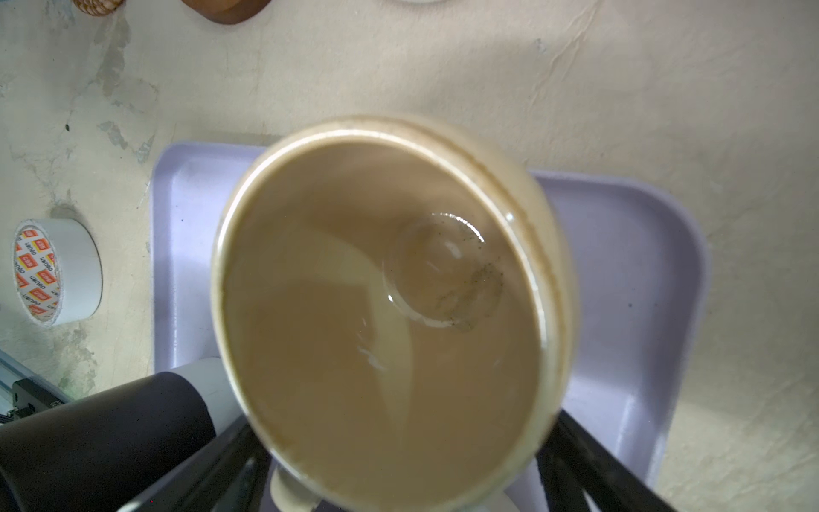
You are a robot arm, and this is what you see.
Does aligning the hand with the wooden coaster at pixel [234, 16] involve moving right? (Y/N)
N
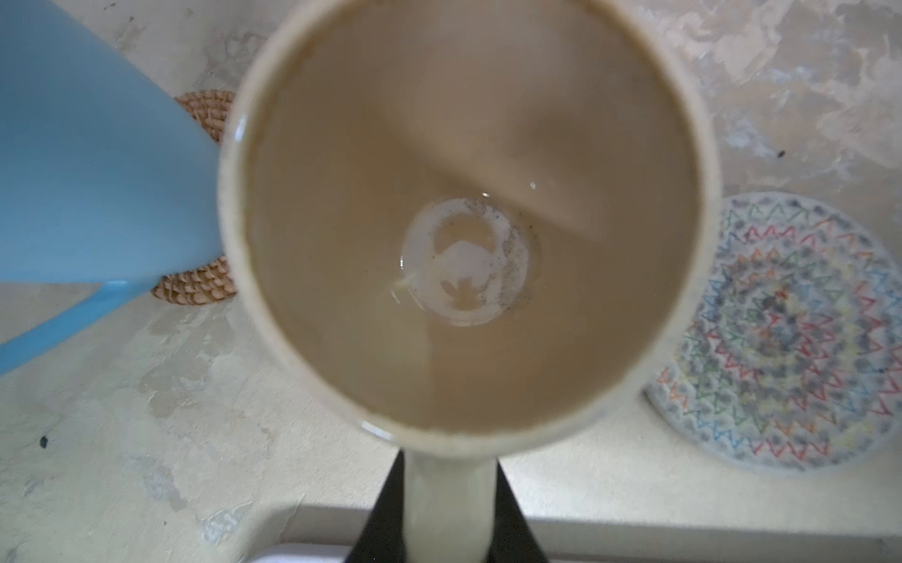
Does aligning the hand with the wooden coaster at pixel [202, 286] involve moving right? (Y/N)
N
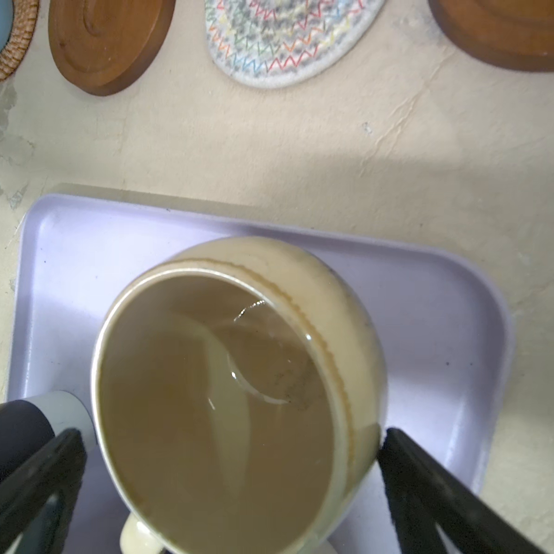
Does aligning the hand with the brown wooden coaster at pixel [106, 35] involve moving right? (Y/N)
N
